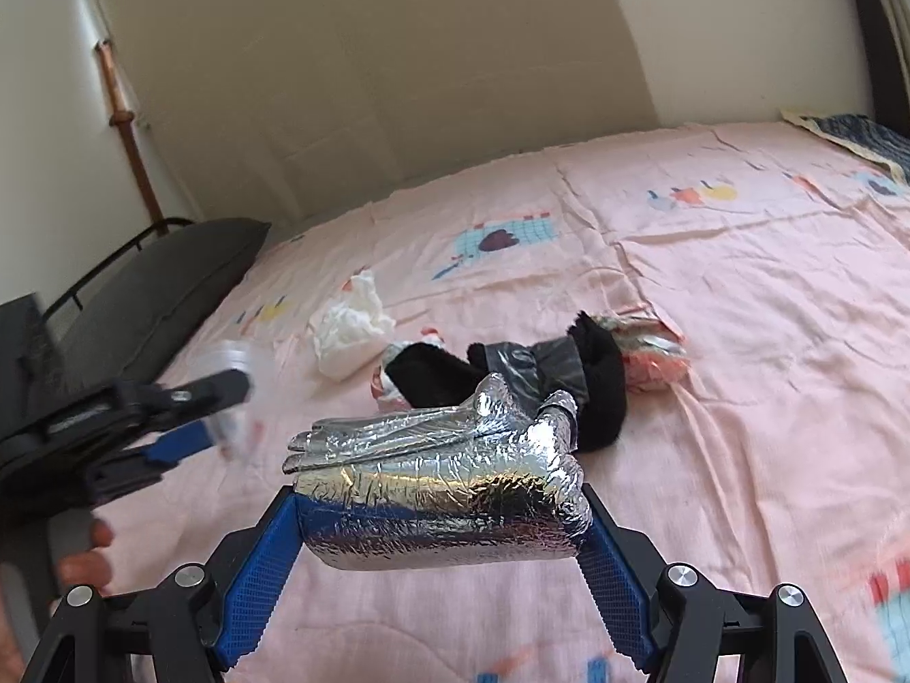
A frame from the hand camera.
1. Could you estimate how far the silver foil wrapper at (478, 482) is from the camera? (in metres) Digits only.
0.098
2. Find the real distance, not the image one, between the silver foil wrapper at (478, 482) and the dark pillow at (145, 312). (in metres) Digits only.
0.678
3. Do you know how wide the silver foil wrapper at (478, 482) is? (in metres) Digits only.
0.042
